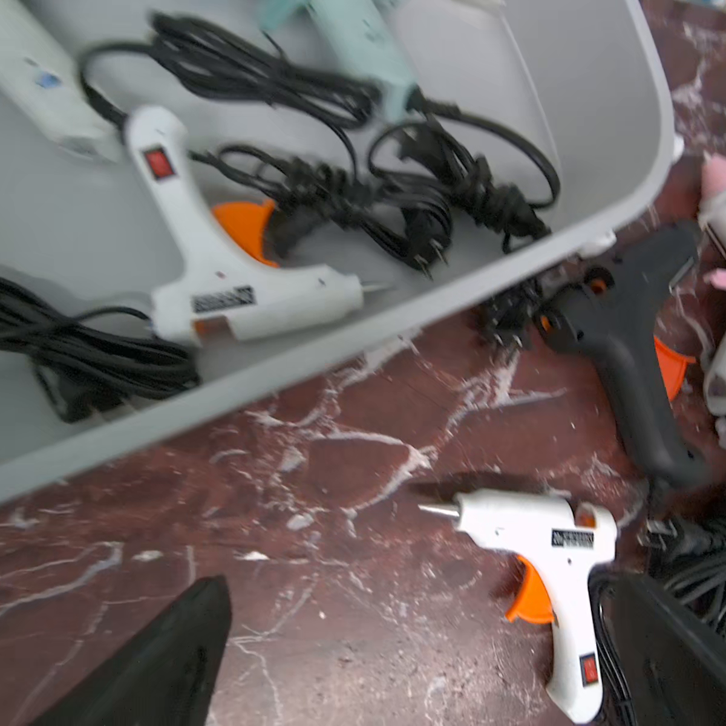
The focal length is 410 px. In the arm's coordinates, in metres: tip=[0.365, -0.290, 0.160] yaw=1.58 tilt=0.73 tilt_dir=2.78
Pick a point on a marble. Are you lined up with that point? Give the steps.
Marble: pixel (278, 500)
Spot straight below the gripper: (344, 507)
Error right in the image ~ -0.035 m
Error up in the image ~ 0.005 m
Image right, in the arm's axes = (cos(yaw), sin(yaw)) = (cos(1.58), sin(1.58)) = (-0.009, 1.000)
Image up, in the arm's axes = (-sin(yaw), cos(yaw)) = (-1.000, -0.009)
Move = error right * image right + error up * image up = -0.035 * (-0.009, 1.000) + 0.005 * (-1.000, -0.009) = (-0.005, -0.035) m
New position = tip + move = (0.365, -0.290) + (-0.005, -0.035) = (0.360, -0.325) m
Length of the move = sqrt((-0.005)**2 + (-0.035)**2) = 0.035 m
Lined up (within 0.02 m)? 0.035 >= 0.02, so no
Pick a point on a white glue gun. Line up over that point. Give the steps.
White glue gun: pixel (561, 540)
Spot straight below the gripper: (344, 507)
Error right in the image ~ 0.124 m
Error up in the image ~ -0.019 m
Image right, in the arm's axes = (cos(yaw), sin(yaw)) = (cos(1.58), sin(1.58)) = (-0.009, 1.000)
Image up, in the arm's axes = (-sin(yaw), cos(yaw)) = (-1.000, -0.009)
Move = error right * image right + error up * image up = 0.124 * (-0.009, 1.000) + (-0.019) * (-1.000, -0.009) = (0.018, 0.124) m
New position = tip + move = (0.365, -0.290) + (0.018, 0.124) = (0.383, -0.166) m
Length of the move = sqrt(0.018**2 + 0.124**2) = 0.125 m
Lined up already (within 0.02 m)? 0.125 >= 0.02, so no
